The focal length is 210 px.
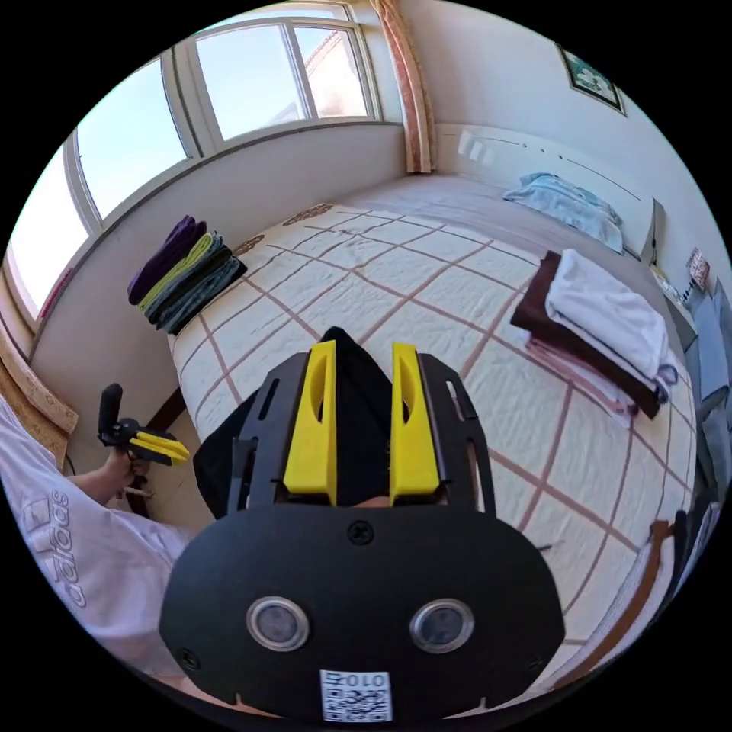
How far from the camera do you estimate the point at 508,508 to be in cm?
20.6

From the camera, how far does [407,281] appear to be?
1.536ft

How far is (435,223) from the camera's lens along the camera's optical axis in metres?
0.66

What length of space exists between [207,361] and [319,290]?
330 millimetres

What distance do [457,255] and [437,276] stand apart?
0.436 ft

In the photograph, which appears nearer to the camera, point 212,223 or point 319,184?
point 212,223

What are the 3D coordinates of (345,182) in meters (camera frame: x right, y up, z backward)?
(-0.132, 1.229, -1.040)

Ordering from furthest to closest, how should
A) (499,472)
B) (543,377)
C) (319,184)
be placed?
(319,184) → (543,377) → (499,472)

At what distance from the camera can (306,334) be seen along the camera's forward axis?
0.42 m

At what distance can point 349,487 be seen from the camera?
247 mm

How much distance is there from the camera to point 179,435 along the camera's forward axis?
3.498ft

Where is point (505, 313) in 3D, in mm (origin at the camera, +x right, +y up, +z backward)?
(288, 126, -377)

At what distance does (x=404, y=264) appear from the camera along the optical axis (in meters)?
0.51

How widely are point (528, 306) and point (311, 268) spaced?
557 millimetres

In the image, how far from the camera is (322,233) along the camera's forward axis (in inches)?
28.54

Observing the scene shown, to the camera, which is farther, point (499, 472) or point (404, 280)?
point (404, 280)

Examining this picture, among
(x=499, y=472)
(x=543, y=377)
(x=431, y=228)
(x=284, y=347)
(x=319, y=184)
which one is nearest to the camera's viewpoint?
(x=499, y=472)

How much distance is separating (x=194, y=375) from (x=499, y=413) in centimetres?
64.8

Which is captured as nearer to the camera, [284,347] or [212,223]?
[284,347]

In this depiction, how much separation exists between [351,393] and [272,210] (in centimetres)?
117.8

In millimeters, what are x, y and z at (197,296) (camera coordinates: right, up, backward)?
(-579, 269, -571)

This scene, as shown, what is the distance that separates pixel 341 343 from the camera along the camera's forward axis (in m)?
0.37

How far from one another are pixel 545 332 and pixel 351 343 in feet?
1.06
